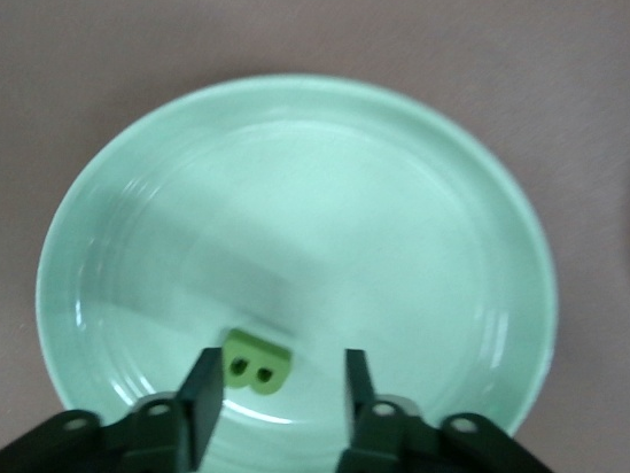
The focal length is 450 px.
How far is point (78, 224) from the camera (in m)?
0.159
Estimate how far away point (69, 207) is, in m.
0.152
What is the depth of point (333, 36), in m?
0.161
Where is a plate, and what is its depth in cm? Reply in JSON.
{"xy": [295, 217], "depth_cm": 17.7}
